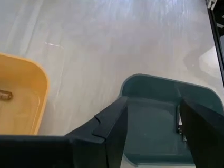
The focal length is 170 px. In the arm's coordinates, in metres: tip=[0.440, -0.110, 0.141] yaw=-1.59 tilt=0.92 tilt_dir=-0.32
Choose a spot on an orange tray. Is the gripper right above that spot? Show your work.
Orange tray: pixel (24, 104)
Going straight down, the gripper lands at: (102, 138)
Offset right in the image ≈ -0.100 m
Offset up in the image ≈ 0.030 m
Image right, in the arm's axes = (cos(yaw), sin(yaw)) = (cos(-1.59), sin(-1.59)) = (-0.019, -1.000)
Image up, in the arm's axes = (-sin(yaw), cos(yaw)) = (1.000, -0.019)
Move = offset right * image right + offset up * image up = -0.100 * (-0.019, -1.000) + 0.030 * (1.000, -0.019) = (0.032, 0.099) m
Target = tip + move = (0.440, -0.110) + (0.032, 0.099) = (0.472, -0.011) m
Length of the move = sqrt(0.032^2 + 0.099^2) = 0.104 m
Lined up (within 0.02 m)? 0.104 >= 0.02, so no
